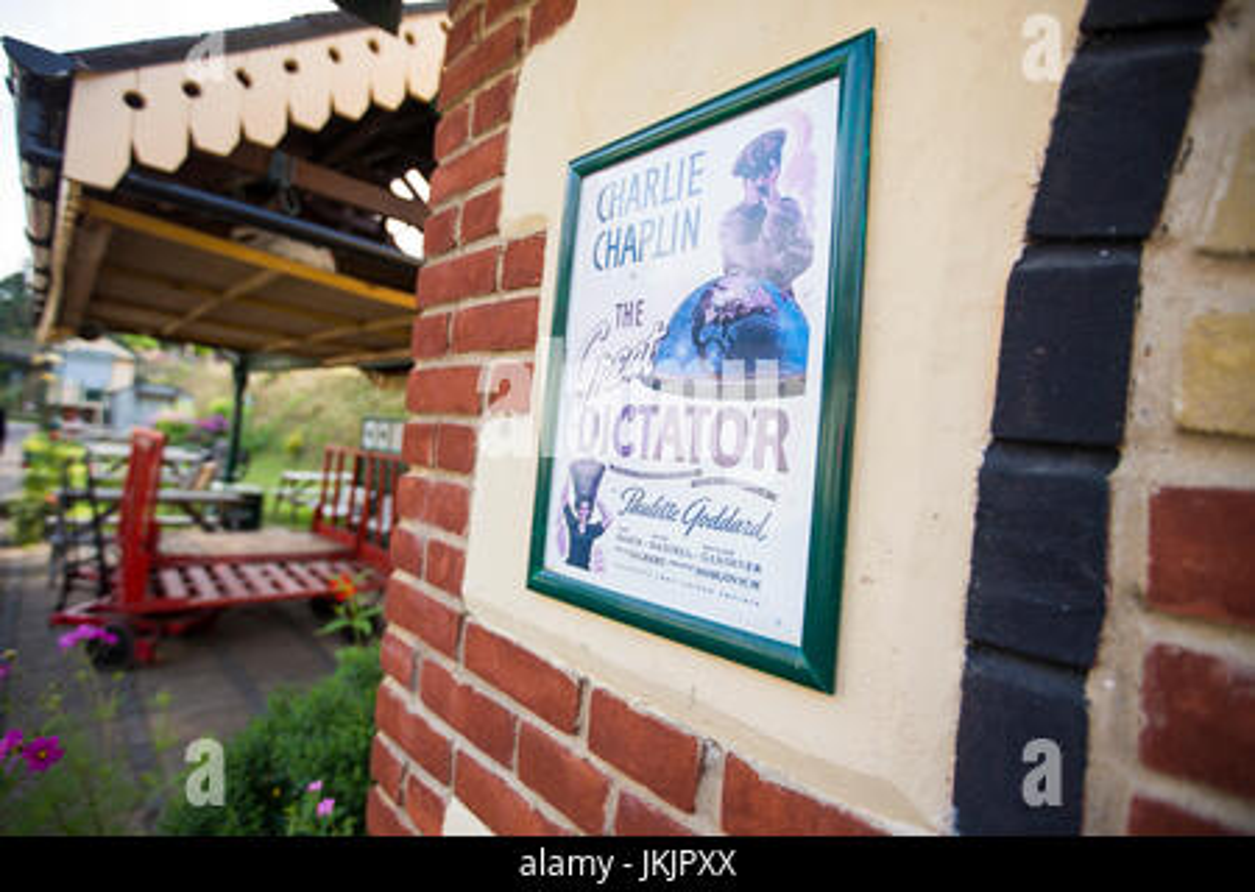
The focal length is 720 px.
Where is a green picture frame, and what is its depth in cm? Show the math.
Position in the image: (835, 377)
Edges: (712, 650), (790, 65)
Size in pixels = √((790 − 712)² + (650 − 65)²) = 590 px
Physical size ≈ 63.5 cm
Distance = focal length × physical size / size in pixels = 720 × 63.5 / 590 = 77.5 cm
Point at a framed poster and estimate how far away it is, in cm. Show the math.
Position in the image: (712, 372)
Edges: (679, 639), (757, 82)
Size in pixels = √((757 − 679)² + (639 − 82)²) = 562 px
Physical size ≈ 68.9 cm
Distance = focal length × physical size / size in pixels = 720 × 68.9 / 562 = 88.3 cm
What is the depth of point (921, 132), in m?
0.743
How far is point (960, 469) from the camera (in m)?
0.700
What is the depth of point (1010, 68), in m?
0.688
